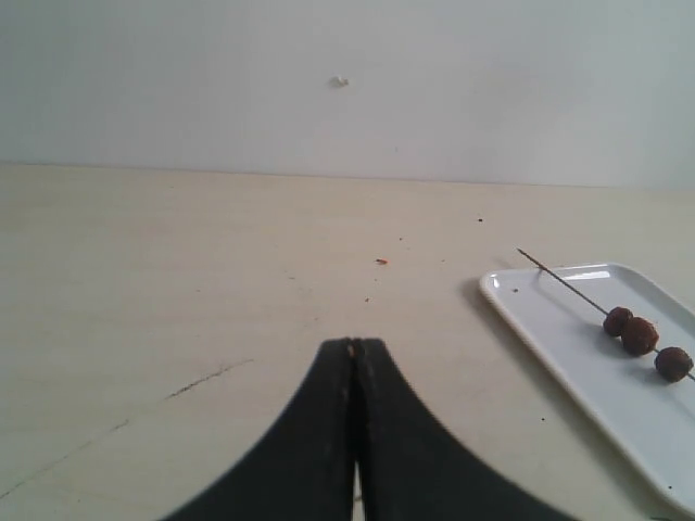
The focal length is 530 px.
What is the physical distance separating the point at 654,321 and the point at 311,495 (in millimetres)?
524

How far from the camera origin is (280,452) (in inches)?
2.92

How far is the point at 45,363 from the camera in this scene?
0.364m

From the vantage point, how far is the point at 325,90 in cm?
62.3

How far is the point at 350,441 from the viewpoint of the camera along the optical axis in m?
0.092

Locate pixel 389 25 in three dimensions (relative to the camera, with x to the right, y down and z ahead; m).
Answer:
(0.048, -0.233, 0.595)

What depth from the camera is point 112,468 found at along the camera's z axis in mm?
304

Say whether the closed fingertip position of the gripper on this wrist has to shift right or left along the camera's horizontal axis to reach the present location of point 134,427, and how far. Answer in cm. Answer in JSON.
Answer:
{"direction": "left", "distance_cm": 13.1}

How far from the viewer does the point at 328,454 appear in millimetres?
73

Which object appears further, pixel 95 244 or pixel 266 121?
pixel 266 121

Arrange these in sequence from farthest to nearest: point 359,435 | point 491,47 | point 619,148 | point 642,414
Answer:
point 619,148 > point 491,47 > point 642,414 > point 359,435

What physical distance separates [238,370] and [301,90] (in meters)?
0.357

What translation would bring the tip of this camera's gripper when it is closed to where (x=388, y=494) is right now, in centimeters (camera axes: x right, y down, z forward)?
(0.3, -0.2, -5.7)

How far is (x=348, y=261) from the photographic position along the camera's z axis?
1.705 feet

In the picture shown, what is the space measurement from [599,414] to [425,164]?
0.398 metres

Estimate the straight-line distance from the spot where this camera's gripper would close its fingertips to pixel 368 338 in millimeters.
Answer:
323

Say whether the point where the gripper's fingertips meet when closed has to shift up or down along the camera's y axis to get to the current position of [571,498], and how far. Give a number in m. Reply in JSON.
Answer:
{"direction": "down", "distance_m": 0.126}

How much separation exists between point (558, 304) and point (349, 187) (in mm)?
285

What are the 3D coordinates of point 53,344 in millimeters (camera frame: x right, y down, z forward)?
(-205, 76, 378)

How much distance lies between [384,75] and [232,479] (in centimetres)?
60.3

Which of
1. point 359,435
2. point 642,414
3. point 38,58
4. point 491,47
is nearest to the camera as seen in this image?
point 359,435

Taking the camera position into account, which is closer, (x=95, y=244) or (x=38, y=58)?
(x=95, y=244)

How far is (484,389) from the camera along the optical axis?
39.5 cm

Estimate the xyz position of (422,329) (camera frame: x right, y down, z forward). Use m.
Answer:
(0.064, 0.078, 0.445)

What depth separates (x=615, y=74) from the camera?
68.1cm

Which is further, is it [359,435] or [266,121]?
[266,121]

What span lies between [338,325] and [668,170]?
0.617 m
